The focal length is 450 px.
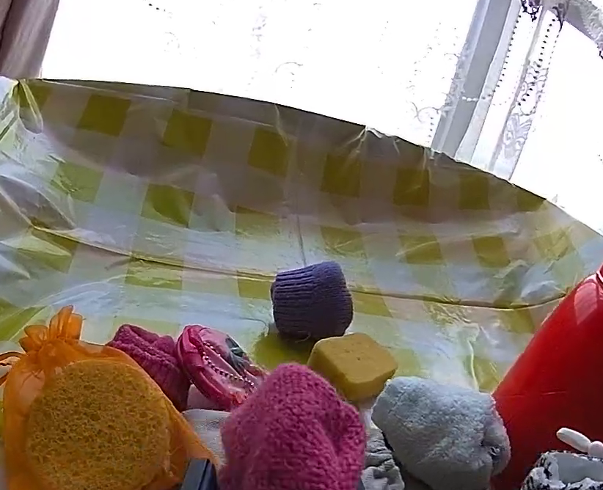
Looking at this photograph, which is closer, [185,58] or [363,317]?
[363,317]

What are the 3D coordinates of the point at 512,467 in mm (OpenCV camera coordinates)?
(156, 150, 270)

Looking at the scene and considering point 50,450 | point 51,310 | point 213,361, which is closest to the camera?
point 50,450

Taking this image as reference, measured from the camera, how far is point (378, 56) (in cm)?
68.6

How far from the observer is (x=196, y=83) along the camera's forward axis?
66.7 centimetres

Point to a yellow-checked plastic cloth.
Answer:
(145, 215)

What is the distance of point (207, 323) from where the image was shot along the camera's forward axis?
378 mm

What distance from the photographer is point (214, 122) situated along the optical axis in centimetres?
56.8

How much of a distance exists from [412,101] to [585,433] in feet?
2.080

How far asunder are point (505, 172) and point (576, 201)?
212 mm

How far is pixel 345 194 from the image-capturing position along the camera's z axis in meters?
0.627

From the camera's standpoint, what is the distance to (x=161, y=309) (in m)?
0.380

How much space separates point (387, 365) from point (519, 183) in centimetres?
57.9

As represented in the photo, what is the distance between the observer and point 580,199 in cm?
80.6

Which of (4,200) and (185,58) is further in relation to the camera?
(185,58)

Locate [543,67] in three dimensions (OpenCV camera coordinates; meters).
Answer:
(0.417, -0.334, 0.670)

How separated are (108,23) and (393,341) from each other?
0.564 meters

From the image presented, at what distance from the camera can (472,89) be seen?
2.448 ft

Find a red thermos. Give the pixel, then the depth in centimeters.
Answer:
(599, 361), 23.6 centimeters
